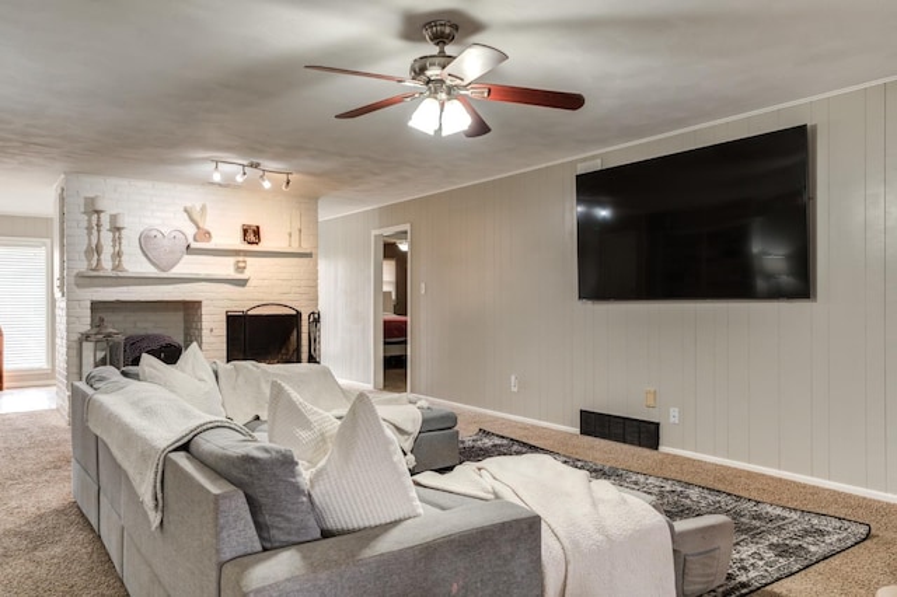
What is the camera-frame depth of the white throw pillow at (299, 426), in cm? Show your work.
Edge pixels: (268, 401), (332, 444)
Actual span across the line of sight ≈ 22.7 cm
Span in the image = sqrt((332 - 268)^2 + (444 - 401)^2) = 77 px
Focal length ≈ 640 px
Depth = focal length * actual span / span in the image = 640 * 22.7 / 77 = 188.7 cm
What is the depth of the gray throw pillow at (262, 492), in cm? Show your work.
Edge pixels: (219, 427), (308, 542)
Actual span across the line of sight ≈ 34.8 cm
Span in the image = sqrt((308 - 219)^2 + (542 - 427)^2) = 145 px
Depth = focal length * actual span / span in the image = 640 * 34.8 / 145 = 153.6 cm
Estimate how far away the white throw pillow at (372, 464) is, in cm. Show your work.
Edge pixels: (360, 392), (403, 521)
Actual span across the line of sight ≈ 34.1 cm
Span in the image = sqrt((403 - 360)^2 + (521 - 392)^2) = 136 px
Depth = focal length * actual span / span in the image = 640 * 34.1 / 136 = 160.5 cm
